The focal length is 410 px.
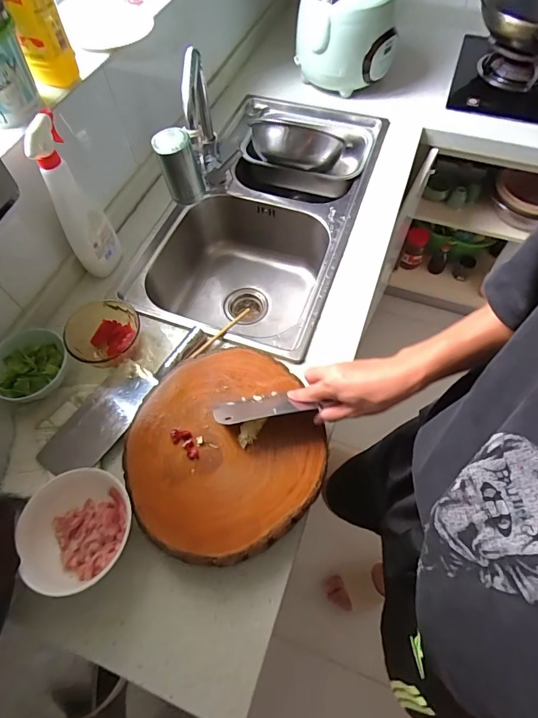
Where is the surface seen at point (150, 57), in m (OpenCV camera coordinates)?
(-0.313, -0.801, 1.033)

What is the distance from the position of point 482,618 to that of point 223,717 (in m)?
0.370

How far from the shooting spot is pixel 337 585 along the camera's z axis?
123.4cm

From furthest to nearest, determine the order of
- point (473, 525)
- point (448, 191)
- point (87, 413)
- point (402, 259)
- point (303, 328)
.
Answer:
point (402, 259) > point (448, 191) > point (303, 328) > point (87, 413) > point (473, 525)

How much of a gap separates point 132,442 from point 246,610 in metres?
0.273

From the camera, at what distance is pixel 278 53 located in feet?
3.808

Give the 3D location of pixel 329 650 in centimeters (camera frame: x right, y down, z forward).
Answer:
(17.0, 81.5, 120.0)

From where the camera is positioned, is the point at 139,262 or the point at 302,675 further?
the point at 302,675

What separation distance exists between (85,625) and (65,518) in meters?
0.137

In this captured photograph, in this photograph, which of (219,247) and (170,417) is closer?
(170,417)

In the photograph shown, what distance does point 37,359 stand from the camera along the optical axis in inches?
26.49

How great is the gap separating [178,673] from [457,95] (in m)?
1.633

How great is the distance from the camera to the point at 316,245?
96.0 centimetres

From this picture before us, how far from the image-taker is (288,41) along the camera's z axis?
46.02 inches

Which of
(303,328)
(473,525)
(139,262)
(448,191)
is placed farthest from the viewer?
(448,191)

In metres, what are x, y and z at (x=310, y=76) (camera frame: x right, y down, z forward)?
(0.110, -0.754, 1.042)

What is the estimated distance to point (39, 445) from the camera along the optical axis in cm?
64.2

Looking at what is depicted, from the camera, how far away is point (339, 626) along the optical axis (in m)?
1.211

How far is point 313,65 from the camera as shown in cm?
100.4

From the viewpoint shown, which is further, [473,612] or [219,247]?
[219,247]

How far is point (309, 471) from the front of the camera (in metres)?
0.585

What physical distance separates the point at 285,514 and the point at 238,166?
2.638 feet

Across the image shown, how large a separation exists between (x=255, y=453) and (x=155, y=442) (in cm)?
14.9
